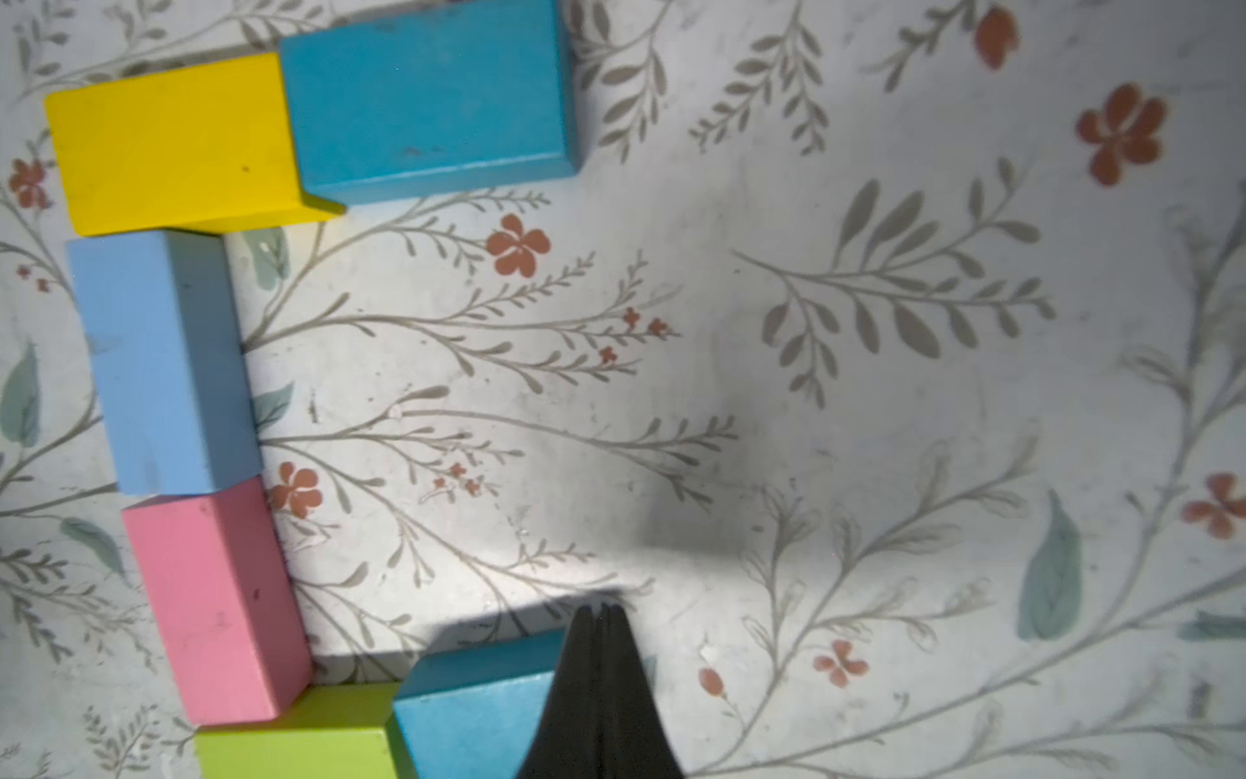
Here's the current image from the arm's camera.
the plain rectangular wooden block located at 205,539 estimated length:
0.06m
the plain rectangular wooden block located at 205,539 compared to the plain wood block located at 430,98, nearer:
The plain wood block
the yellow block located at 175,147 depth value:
0.10m
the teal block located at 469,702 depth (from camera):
0.11m
